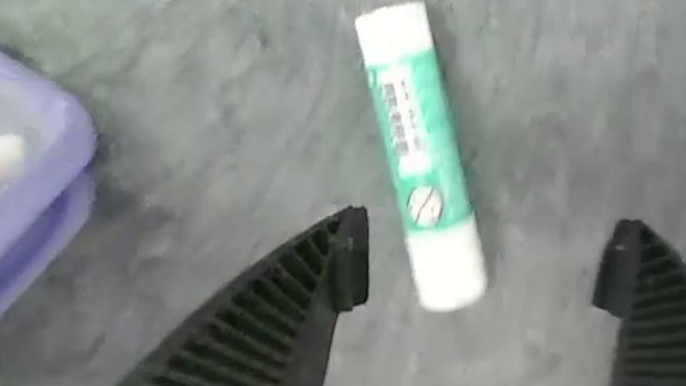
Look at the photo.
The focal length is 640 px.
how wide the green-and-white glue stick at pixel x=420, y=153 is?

around 2.1 cm

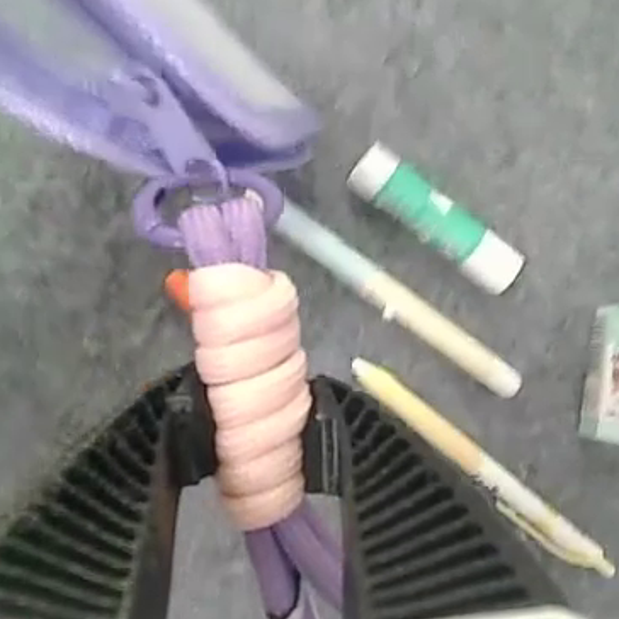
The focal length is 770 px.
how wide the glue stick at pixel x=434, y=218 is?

around 2.1 cm

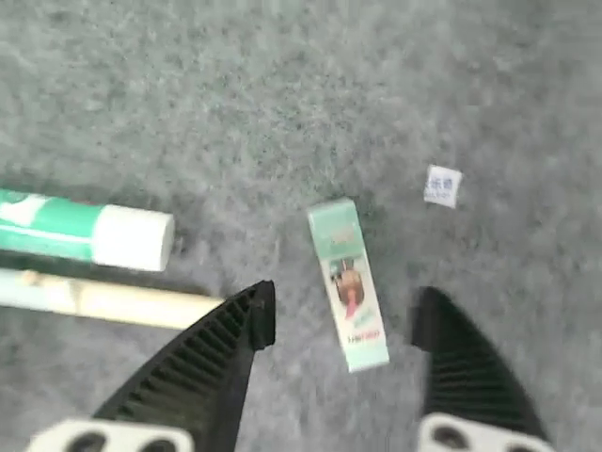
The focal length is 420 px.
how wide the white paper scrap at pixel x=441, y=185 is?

around 1.3 cm

